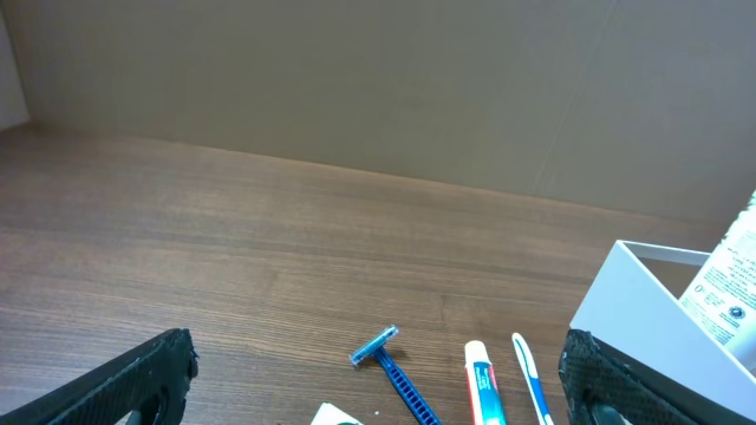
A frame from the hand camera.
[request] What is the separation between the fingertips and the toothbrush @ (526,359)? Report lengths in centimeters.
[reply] About 26.3 cm straight-line.
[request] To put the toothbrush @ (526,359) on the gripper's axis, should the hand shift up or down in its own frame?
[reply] Move the gripper down.
